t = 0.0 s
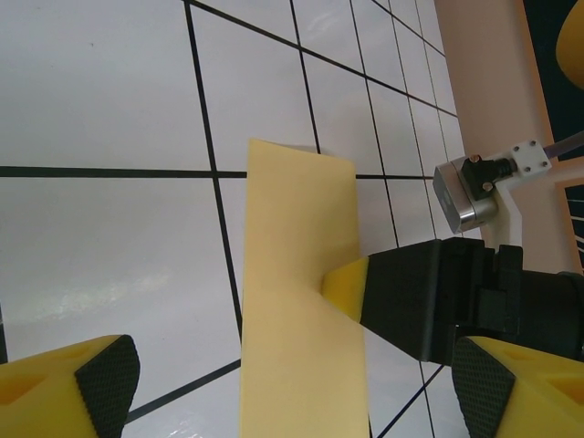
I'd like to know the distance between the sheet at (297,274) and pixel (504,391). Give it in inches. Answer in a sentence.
Measured in 3D, the distance from the sheet at (297,274) to pixel (504,391) is 6.4 inches.
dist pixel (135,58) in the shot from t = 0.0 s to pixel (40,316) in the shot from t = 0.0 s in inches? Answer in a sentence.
Between pixel (135,58) in the shot from t = 0.0 s and pixel (40,316) in the shot from t = 0.0 s, the distance is 4.7 inches.
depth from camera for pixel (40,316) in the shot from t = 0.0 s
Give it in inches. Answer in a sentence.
Pixel (40,316) in the shot from t = 0.0 s is at a depth of 5.0 inches.
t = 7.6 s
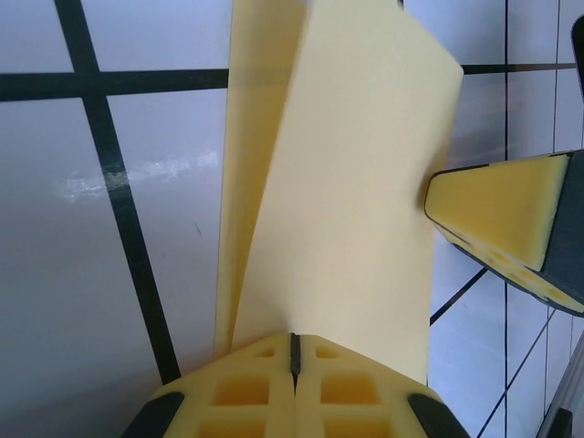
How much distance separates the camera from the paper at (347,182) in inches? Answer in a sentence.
The paper at (347,182) is at a depth of 4.2 inches.
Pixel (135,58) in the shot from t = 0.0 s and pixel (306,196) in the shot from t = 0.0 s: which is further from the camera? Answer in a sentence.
Measured from the camera, the farther of pixel (135,58) in the shot from t = 0.0 s and pixel (306,196) in the shot from t = 0.0 s is pixel (306,196) in the shot from t = 0.0 s.
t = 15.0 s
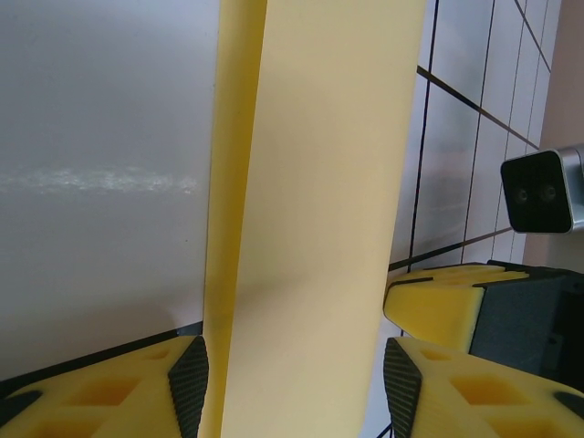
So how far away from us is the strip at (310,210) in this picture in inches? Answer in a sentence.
Looking through the camera, the strip at (310,210) is about 4.4 inches away.
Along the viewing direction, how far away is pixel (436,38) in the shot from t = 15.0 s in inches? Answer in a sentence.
In camera coordinates, pixel (436,38) in the shot from t = 15.0 s has a depth of 7.5 inches.
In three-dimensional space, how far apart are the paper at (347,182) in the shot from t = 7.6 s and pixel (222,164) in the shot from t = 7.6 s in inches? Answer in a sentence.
The vector from the paper at (347,182) in the shot from t = 7.6 s to pixel (222,164) in the shot from t = 7.6 s has a length of 1.7 inches.
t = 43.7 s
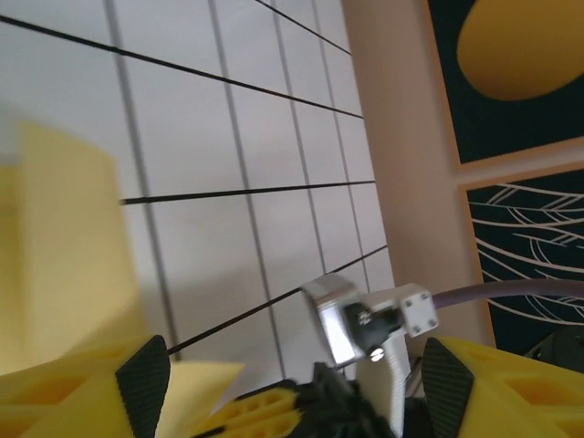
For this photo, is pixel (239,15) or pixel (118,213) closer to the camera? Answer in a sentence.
When pixel (239,15) and pixel (118,213) are compared by distance to the camera, the closer is pixel (118,213).
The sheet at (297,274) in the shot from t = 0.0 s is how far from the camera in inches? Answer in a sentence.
The scene depth at the sheet at (297,274) in the shot from t = 0.0 s is 9.1 inches.
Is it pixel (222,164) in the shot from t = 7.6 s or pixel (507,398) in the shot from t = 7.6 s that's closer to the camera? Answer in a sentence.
Between pixel (507,398) in the shot from t = 7.6 s and pixel (222,164) in the shot from t = 7.6 s, the nearer to the camera turns out to be pixel (222,164) in the shot from t = 7.6 s.
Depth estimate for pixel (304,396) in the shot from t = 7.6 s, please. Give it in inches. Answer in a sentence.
In camera coordinates, pixel (304,396) in the shot from t = 7.6 s has a depth of 2.4 inches.
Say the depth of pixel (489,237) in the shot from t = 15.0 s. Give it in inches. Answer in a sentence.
Relative to the camera, pixel (489,237) in the shot from t = 15.0 s sits at a depth of 13.3 inches.
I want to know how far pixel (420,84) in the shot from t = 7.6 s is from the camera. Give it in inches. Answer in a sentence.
Relative to the camera, pixel (420,84) in the shot from t = 7.6 s sits at a depth of 5.0 inches.
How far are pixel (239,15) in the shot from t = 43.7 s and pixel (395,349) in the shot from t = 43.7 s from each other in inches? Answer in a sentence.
The 3D distance between pixel (239,15) in the shot from t = 43.7 s and pixel (395,349) in the shot from t = 43.7 s comes to 12.9 inches.
